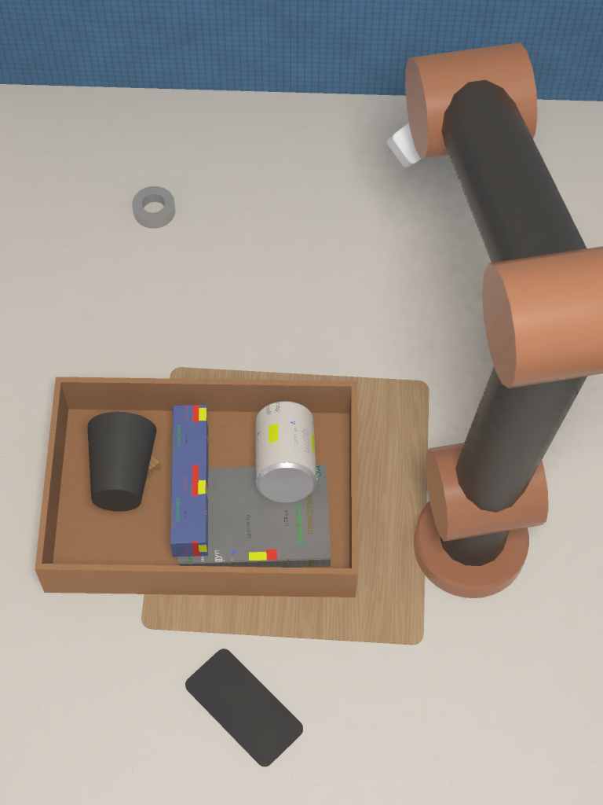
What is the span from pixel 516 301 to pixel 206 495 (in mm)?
701

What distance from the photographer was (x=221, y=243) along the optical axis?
204.4 cm

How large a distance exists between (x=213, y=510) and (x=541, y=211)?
0.681 meters

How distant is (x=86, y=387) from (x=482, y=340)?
530mm

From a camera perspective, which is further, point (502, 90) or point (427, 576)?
point (427, 576)

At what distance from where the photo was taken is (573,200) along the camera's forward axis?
82.00 inches

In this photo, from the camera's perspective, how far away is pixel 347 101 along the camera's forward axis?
7.105 feet

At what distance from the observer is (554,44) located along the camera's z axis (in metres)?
2.066

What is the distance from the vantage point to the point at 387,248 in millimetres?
2042

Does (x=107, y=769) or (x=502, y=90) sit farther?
(x=107, y=769)

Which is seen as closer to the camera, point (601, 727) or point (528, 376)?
point (528, 376)

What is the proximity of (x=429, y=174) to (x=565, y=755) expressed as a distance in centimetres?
84.4

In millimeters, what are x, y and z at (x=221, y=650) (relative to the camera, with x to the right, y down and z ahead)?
(-96, 296, 1753)

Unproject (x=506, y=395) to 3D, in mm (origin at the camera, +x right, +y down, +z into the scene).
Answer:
(188, -6, 1348)

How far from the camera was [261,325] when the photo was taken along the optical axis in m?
1.981

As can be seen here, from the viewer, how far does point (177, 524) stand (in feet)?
5.779

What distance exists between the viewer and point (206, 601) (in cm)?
179.0

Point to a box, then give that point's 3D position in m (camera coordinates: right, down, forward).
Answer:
(189, 481), at (-0.136, 0.096, 1.792)

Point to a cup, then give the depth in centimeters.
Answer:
[119,459], 176.4 centimeters
